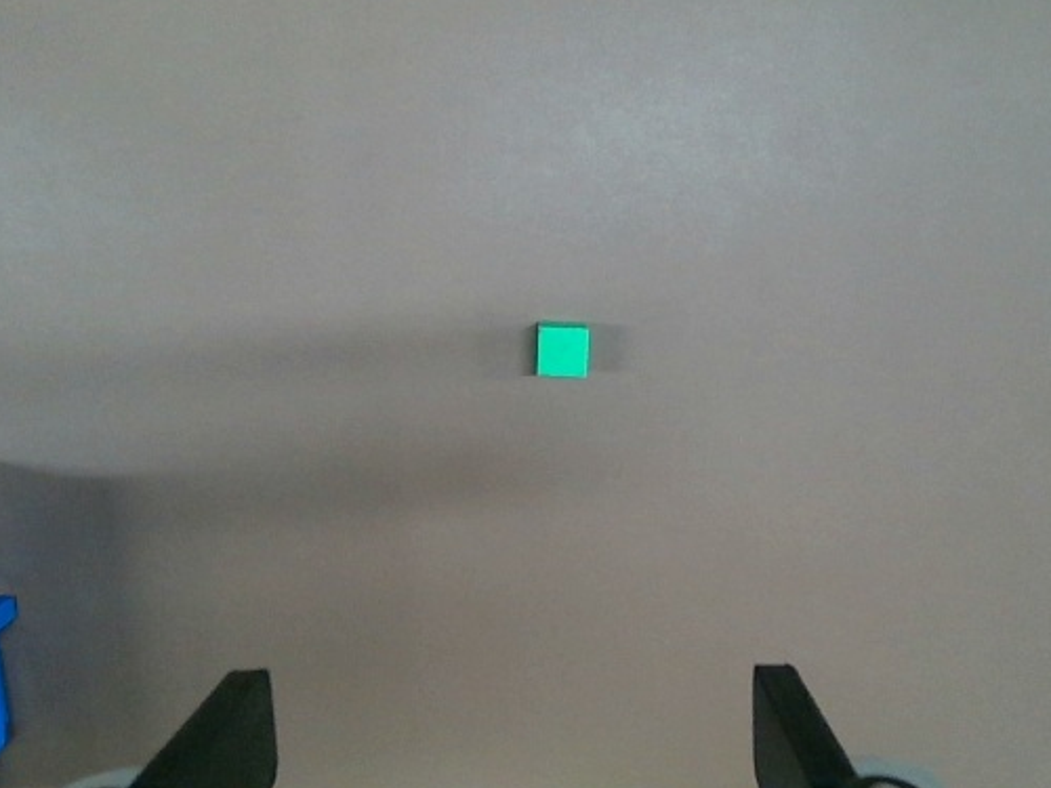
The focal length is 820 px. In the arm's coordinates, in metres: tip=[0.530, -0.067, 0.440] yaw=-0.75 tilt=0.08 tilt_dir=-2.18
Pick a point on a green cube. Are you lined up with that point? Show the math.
Green cube: pixel (560, 351)
Spot straight below the gripper: (540, 356)
Gap right in the image ≈ 0.014 m
Gap up in the image ≈ 0.002 m
Image right, in the arm's axes = (cos(yaw), sin(yaw)) = (cos(-0.75), sin(-0.75)) = (0.732, -0.682)
Image up, in the arm's axes = (-sin(yaw), cos(yaw)) = (0.682, 0.732)
Move = gap right * image right + gap up * image up = 0.014 * (0.732, -0.682) + 0.002 * (0.682, 0.732) = (0.012, -0.008) m
New position = tip + move = (0.530, -0.067) + (0.012, -0.008) = (0.542, -0.075) m
Length of the move = sqrt(0.012^2 + (-0.008)^2) = 0.014 m
Lined up (within 0.02 m)? 0.014 < 0.02, so yes
